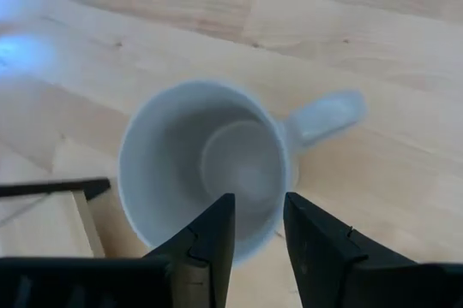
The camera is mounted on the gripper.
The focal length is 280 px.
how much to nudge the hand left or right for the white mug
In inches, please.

For the white mug: 1.3 inches to the left.

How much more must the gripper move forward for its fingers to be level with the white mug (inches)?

5.0 inches in the pointing direction.

